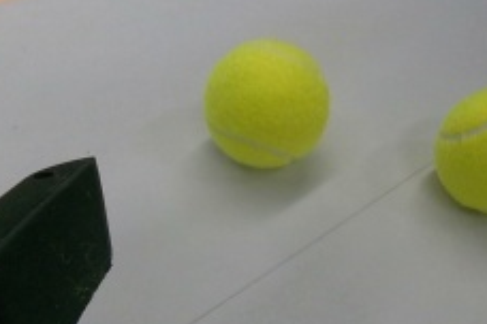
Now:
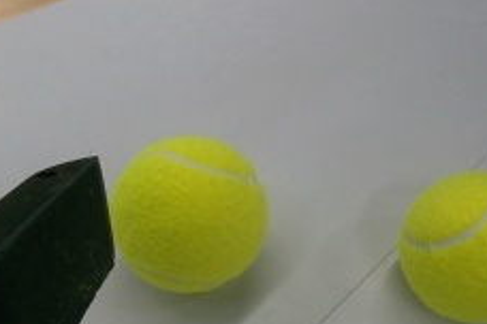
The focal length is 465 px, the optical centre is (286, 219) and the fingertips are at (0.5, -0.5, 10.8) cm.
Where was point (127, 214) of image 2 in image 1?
[223, 86]
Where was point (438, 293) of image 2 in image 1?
[466, 175]
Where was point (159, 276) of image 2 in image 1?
[240, 140]
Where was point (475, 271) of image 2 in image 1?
out of view
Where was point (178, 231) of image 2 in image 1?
[263, 98]
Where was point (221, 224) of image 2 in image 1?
[296, 99]
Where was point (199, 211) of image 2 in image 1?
[281, 85]
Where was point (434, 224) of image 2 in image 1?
[466, 118]
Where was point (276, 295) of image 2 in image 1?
[328, 185]
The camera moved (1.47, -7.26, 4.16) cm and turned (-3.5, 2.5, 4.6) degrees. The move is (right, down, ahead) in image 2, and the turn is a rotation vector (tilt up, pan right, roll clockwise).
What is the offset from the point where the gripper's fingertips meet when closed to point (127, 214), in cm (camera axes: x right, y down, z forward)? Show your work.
In image 1: (223, 86)
Lens distortion: small
With the camera's turn undone = (223, 86) rotated by (3.5, -2.5, -4.6) degrees = (189, 60)
Disparity in y = 60 − 214 = -154 px
Pixels from centre = 60 − 219 = -159 px
Depth = (focal length × move down − pixels from centre × move ahead) ÷ disparity = (465 × (-7.26) − (-159) × 4.16) ÷ (-154) = (-3375.9 − (-661.44)) ÷ (-154) = -2714.46 ÷ (-154) = 17.6 cm
Right of the camera = (x − centre x) × depth ÷ focal length = (127 − 286) × 17.6 ÷ 465 = -6.0 cm
Down from the camera = (y − centre y) × depth ÷ focal length = (214 − 219) × 17.6 ÷ 465 = -0.2 cm
From the fingertips = (right, down, depth) − fingertips = (-6.0, -0.2, 17.6) − (0.5, -0.5, 10.8) = (-6.5, 0.3, 6.8) cm
Would the fingertips close on that exact spot? no
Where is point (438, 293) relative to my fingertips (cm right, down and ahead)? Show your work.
In image 1: (466, 175)
Lens distortion: small
With the camera's turn undone = (466, 175) rotated by (3.5, -2.5, -4.6) degrees = (439, 134)
Disparity in y = 134 − 293 = -159 px
Pixels from centre = 134 − 219 = -85 px
Depth = (focal length × move down − pixels from centre × move ahead) ÷ disparity = (465 × (-7.26) − (-85) × 4.16) ÷ (-159) = (-3375.9 − (-353.6)) ÷ (-159) = -3022.3 ÷ (-159) = 19.0 cm
Right of the camera = (x − centre x) × depth ÷ focal length = (438 − 286) × 19.0 ÷ 465 = 6.2 cm
Down from the camera = (y − centre y) × depth ÷ focal length = (293 − 219) × 19.0 ÷ 465 = 3.0 cm
From the fingertips = (right, down, depth) − fingertips = (6.2, 3.0, 19.0) − (0.5, -0.5, 10.8) = (5.7, 3.5, 8.2) cm
Would the fingertips close on that exact spot? no
